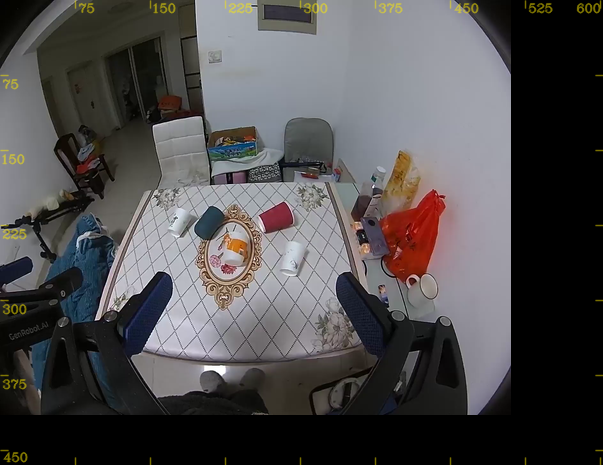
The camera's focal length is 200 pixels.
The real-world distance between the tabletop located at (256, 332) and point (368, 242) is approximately 466mm.
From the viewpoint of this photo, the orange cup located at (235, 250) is 577mm away.
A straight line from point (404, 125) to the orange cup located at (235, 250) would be 842mm long.
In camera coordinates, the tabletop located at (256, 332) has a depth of 471mm.
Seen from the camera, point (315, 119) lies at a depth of 1326mm.
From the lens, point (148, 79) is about 3151mm away.
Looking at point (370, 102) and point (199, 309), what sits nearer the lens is point (199, 309).
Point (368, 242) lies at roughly 589mm from the camera.
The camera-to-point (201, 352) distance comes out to 426mm.
